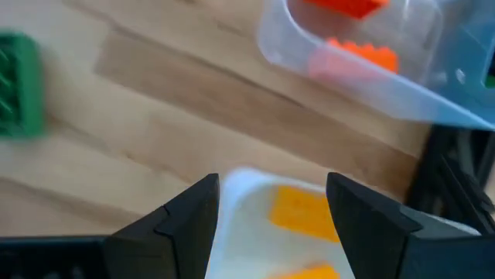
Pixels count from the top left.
Q: A scan reads the image's pixels row by row starting from the top. Which does it reach first, the yellow block at x=299, y=213 or the green block at x=21, y=85?
A: The green block.
Q: At a constant speed, which of the green block at x=21, y=85 or the yellow block at x=299, y=213 would the camera reach later if heading straight for it?
A: The yellow block.
Q: If this photo were rotated 90 degrees counterclockwise, would the green block at x=21, y=85 end up below or above the yellow block at x=299, y=213?
A: Below.
